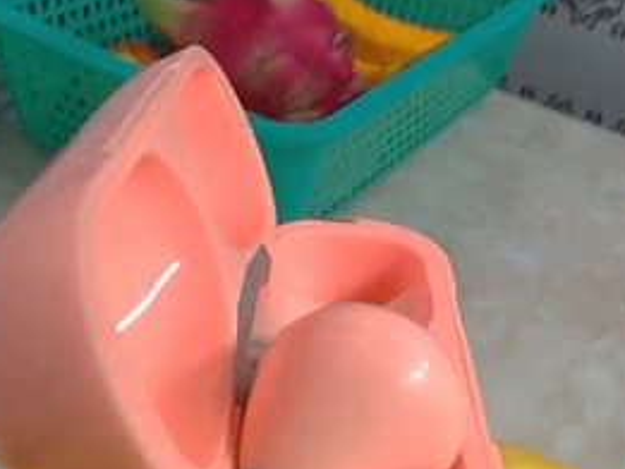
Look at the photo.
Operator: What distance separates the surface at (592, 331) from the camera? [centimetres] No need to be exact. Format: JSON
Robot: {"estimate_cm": 49}
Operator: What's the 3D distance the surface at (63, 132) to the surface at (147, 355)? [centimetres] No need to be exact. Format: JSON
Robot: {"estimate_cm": 50}
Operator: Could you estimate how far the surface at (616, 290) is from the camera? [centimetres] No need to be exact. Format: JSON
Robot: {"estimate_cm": 52}
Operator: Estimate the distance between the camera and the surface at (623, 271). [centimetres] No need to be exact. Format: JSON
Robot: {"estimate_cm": 54}
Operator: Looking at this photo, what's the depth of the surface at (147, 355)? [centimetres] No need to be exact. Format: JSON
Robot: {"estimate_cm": 7}
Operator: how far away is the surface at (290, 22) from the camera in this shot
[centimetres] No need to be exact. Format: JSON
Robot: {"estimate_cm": 54}
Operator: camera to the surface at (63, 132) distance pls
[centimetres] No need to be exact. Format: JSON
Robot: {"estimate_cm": 54}
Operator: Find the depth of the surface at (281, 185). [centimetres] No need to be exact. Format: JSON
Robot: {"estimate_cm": 46}
